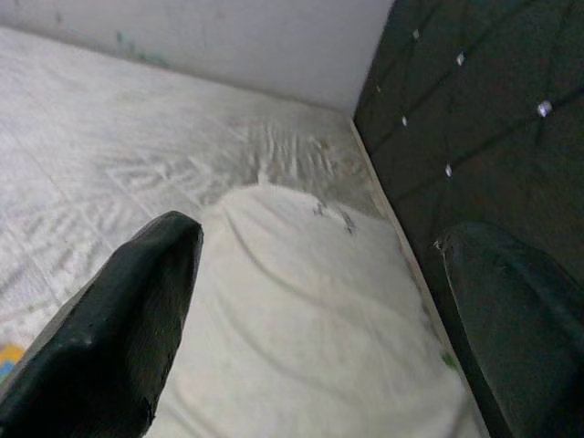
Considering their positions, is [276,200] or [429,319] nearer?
[429,319]

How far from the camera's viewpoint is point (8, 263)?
0.533 m

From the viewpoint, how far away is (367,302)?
16.29 inches

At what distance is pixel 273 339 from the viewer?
0.357m

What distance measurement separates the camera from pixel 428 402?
13.50 inches

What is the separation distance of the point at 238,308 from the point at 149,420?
32.4 cm

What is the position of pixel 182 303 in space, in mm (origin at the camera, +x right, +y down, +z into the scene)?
(-26, 21, 87)

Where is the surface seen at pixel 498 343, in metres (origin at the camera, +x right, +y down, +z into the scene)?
(0.043, 0.027, 0.077)

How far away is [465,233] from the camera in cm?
9.1

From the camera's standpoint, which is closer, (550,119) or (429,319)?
(429,319)

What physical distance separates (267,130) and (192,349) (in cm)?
84.0

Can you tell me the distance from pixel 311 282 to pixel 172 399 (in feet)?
0.598

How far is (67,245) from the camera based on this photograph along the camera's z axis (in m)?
0.586

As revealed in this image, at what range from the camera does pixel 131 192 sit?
72.6 centimetres

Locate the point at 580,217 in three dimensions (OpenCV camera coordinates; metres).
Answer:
(0.356, 0.004, 0.453)

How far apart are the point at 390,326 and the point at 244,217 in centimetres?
25.9

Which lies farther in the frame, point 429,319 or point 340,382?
point 429,319

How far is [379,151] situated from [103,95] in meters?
0.799

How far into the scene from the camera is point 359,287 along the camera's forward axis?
0.433 m

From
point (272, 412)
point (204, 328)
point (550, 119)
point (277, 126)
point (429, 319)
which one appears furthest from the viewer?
point (277, 126)

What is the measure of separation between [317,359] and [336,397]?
0.037 meters

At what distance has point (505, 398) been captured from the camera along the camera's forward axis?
76mm

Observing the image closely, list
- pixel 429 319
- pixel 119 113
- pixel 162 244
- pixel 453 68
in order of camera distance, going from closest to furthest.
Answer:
pixel 162 244
pixel 429 319
pixel 453 68
pixel 119 113
